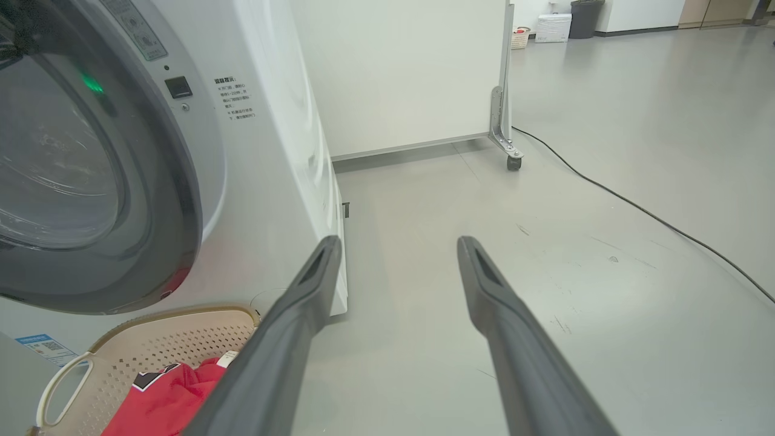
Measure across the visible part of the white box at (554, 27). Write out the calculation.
Physical size ≈ 29.1 cm
Edges: (537, 27), (570, 27)
Size in the image = 570 - 537 = 33 px
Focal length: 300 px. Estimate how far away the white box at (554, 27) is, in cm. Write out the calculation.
Distance from the camera = focal length * physical size / size in the image = 300 * 29.1 / 33 = 264.5 cm
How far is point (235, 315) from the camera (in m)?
0.464
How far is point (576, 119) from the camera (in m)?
1.177
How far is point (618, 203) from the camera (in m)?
0.742
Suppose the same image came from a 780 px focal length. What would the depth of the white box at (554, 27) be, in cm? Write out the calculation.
Distance from the camera = focal length * physical size / size in the image = 780 * 29.1 / 33 = 687.8 cm
